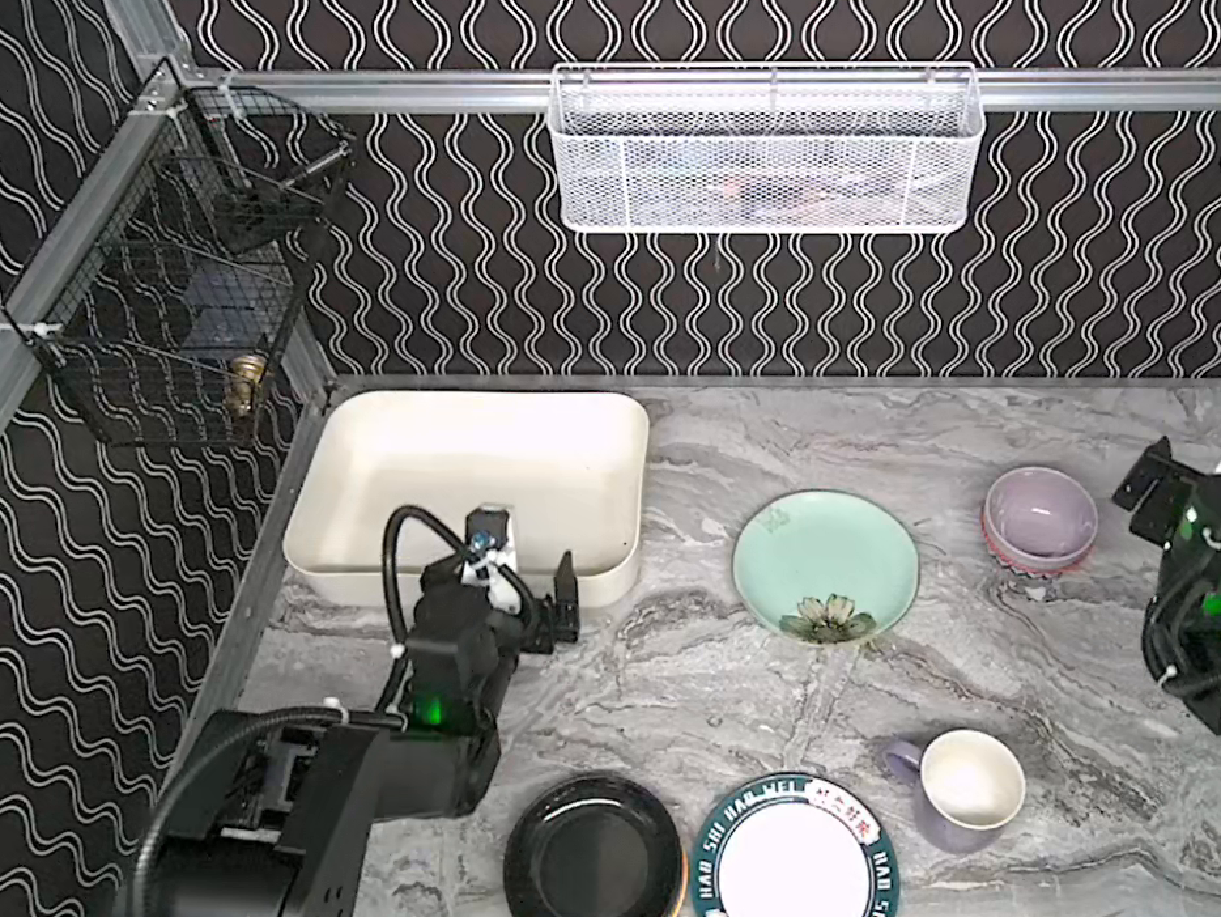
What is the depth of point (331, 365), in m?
1.250
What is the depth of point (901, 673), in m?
0.980
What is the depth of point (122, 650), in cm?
87.5
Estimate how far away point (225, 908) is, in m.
0.451
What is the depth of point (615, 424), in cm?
111.0
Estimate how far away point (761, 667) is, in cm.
98.0
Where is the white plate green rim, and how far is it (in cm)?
(798, 877), 85.4 cm
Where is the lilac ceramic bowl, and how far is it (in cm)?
(1036, 519), 104.7 cm
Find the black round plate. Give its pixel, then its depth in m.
(575, 860), 0.844 m
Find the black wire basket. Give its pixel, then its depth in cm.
(167, 325), 94.9 cm
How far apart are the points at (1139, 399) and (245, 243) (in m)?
1.016
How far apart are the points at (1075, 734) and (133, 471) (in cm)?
91.9
